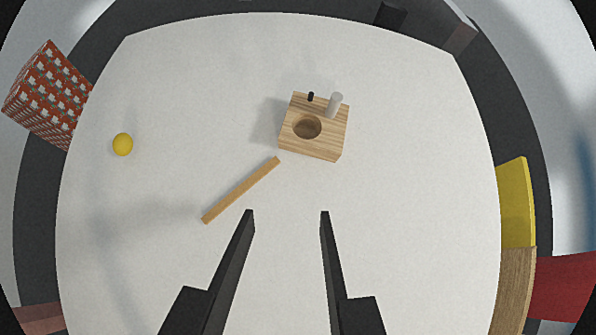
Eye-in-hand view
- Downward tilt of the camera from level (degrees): 73
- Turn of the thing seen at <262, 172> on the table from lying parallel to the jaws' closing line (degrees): 43
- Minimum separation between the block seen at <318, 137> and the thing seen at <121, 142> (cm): 24.3
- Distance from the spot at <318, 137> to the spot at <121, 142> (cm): 30.2
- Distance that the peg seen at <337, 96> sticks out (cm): 4.1
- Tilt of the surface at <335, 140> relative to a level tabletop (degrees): 0
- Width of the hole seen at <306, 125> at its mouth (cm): 3.9
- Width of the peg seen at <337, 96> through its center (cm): 1.5
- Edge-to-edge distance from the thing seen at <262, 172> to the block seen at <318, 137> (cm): 1.4
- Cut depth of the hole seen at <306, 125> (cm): 2.9
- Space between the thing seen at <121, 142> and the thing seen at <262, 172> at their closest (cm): 17.3
